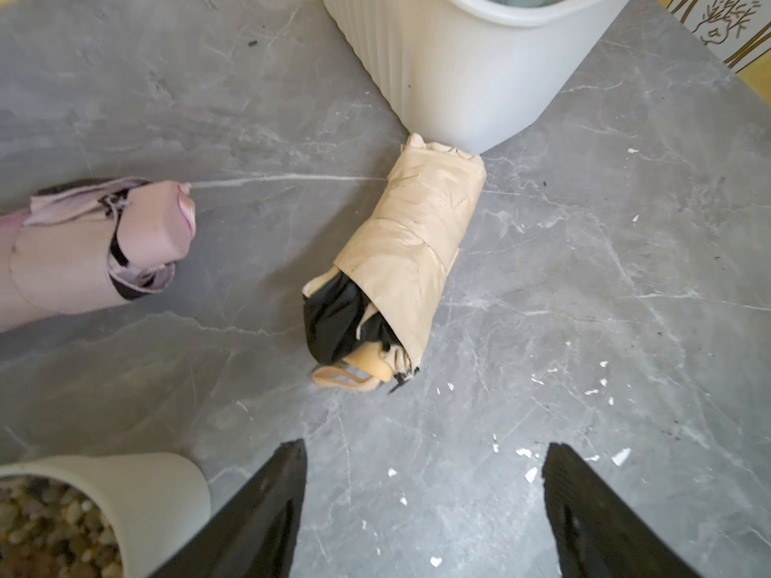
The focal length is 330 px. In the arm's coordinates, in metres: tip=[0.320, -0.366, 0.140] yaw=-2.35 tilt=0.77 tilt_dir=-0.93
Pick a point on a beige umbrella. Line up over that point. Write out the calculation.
Beige umbrella: at (405, 257)
Going straight down, the gripper lands at: (392, 414)
Offset right in the image: about 0.003 m
Offset up in the image: about 0.086 m
Image right, in the arm's axes = (cos(yaw), sin(yaw)) = (cos(-2.35), sin(-2.35)) = (-0.703, -0.711)
Image up, in the arm's axes = (-sin(yaw), cos(yaw)) = (0.711, -0.703)
Move = offset right * image right + offset up * image up = 0.003 * (-0.703, -0.711) + 0.086 * (0.711, -0.703) = (0.059, -0.063) m
Goal = tip + move = (0.320, -0.366) + (0.059, -0.063) = (0.379, -0.429) m
Length of the move = sqrt(0.059^2 + (-0.063)^2) = 0.086 m
Already lined up (within 0.02 m)? 0.086 >= 0.02, so no
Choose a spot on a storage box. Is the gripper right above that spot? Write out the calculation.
Storage box: at (482, 68)
Going straight down, the gripper lands at: (392, 414)
Offset right in the image: about 0.037 m
Offset up in the image: about 0.170 m
Image right, in the arm's axes = (cos(yaw), sin(yaw)) = (cos(-2.35), sin(-2.35)) = (-0.703, -0.711)
Image up, in the arm's axes = (-sin(yaw), cos(yaw)) = (0.711, -0.703)
Move = offset right * image right + offset up * image up = 0.037 * (-0.703, -0.711) + 0.170 * (0.711, -0.703) = (0.095, -0.146) m
Goal = tip + move = (0.320, -0.366) + (0.095, -0.146) = (0.415, -0.512) m
Length of the move = sqrt(0.095^2 + (-0.146)^2) = 0.174 m
Lined up (within 0.02 m)? 0.174 >= 0.02, so no
